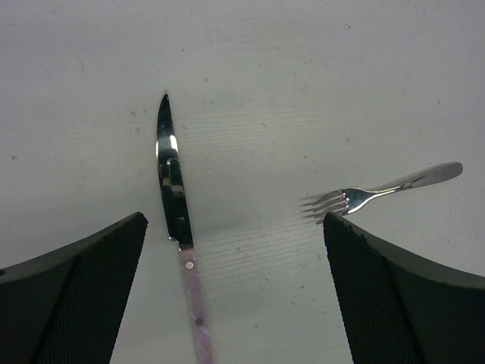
* **lateral correction for the metal fork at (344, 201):** Right by 94 millimetres
* **distance, fingertips to the knife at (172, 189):** 95 millimetres
* **the handle at (438, 174) side-to-side offset from the fingertips:** Right by 191 millimetres
* **TCP approach offset of the metal fork:** 80 millimetres
